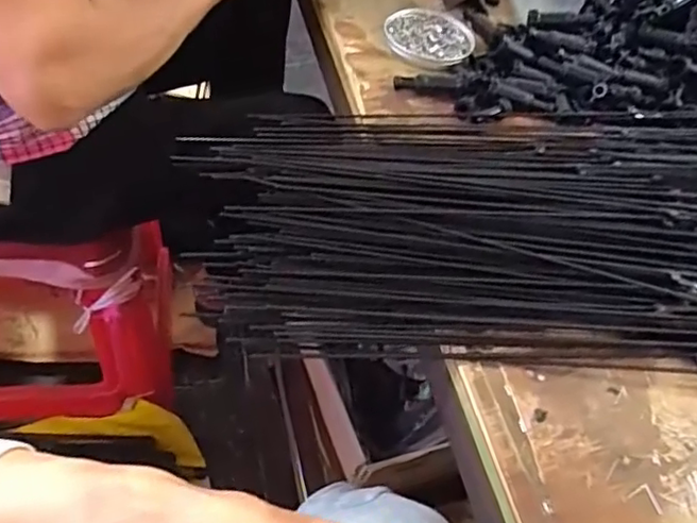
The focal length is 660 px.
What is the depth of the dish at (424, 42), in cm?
67.2
